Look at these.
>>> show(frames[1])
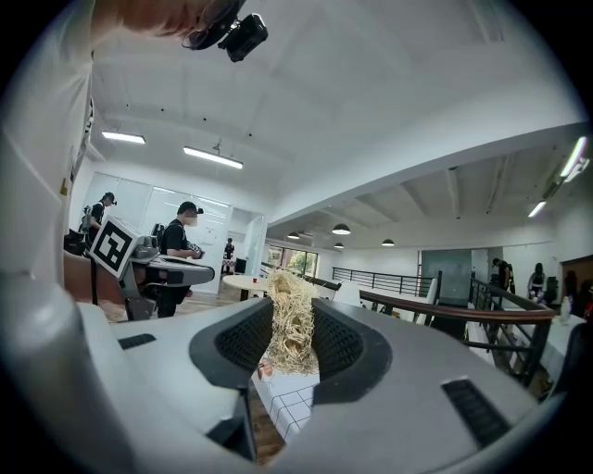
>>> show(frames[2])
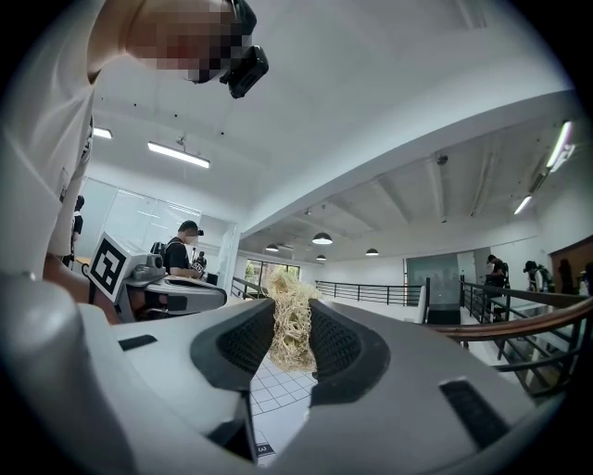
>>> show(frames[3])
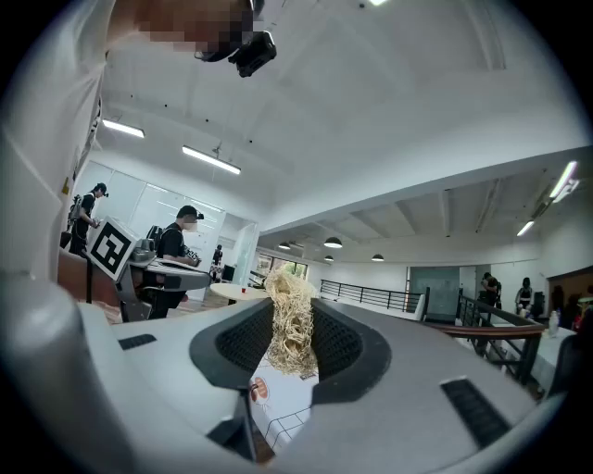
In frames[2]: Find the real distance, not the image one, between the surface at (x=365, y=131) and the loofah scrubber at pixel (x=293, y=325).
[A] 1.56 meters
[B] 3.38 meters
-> [A]
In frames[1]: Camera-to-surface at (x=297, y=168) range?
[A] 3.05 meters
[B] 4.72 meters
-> [A]
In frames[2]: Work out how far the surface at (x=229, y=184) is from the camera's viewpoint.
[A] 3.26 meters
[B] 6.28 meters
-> [A]
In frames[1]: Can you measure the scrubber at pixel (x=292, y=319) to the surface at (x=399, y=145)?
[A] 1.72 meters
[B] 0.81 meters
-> [A]
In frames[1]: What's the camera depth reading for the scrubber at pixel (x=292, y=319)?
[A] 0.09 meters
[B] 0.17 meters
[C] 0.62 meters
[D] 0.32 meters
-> [A]
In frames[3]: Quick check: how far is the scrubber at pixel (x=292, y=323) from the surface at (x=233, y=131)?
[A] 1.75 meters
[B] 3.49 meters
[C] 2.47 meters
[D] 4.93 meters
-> [B]
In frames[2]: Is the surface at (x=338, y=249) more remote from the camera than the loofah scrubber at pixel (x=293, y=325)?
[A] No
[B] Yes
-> [B]
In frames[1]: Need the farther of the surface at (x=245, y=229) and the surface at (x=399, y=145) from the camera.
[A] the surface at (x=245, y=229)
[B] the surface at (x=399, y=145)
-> [A]
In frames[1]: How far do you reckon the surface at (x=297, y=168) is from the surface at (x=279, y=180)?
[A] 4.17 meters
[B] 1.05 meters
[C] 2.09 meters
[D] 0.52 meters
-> [B]
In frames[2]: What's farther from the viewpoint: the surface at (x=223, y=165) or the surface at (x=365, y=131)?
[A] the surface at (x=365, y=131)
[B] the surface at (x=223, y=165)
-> [B]
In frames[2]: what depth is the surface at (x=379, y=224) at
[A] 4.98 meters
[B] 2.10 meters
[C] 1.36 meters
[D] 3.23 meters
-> [A]
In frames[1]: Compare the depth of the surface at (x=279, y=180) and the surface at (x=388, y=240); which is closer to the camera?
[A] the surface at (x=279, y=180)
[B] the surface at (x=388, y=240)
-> [A]
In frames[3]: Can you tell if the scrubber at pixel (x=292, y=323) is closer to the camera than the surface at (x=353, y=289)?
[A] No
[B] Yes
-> [B]
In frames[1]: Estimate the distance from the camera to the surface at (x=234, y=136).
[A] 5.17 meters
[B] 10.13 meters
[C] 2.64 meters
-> [C]
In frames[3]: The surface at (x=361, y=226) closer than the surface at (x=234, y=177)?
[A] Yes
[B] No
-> [B]
